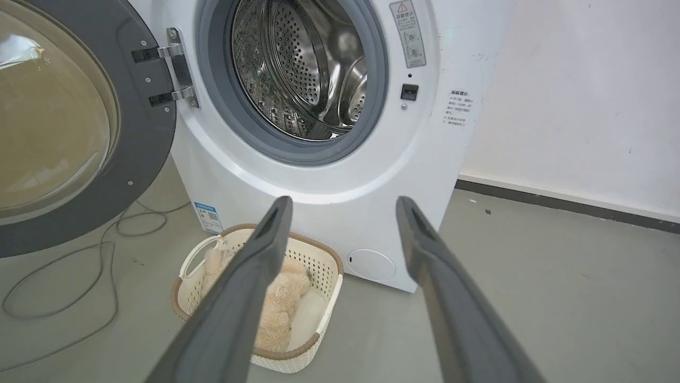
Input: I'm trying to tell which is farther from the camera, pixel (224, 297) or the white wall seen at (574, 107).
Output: white wall seen at (574, 107)
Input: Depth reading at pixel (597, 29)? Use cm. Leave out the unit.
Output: 59.9
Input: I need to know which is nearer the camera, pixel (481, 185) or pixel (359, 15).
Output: pixel (359, 15)
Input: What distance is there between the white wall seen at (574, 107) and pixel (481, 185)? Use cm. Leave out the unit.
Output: 35.0
